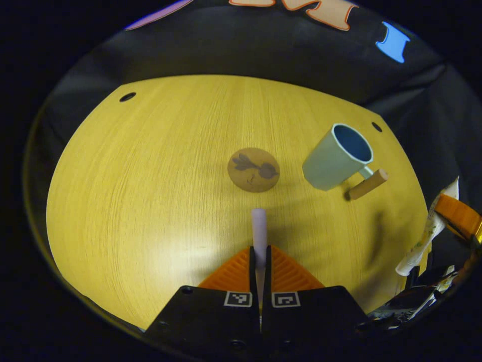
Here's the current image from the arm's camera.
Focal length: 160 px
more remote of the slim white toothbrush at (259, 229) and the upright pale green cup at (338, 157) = upright pale green cup
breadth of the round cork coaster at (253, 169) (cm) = 8.3
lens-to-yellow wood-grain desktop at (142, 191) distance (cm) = 19.1
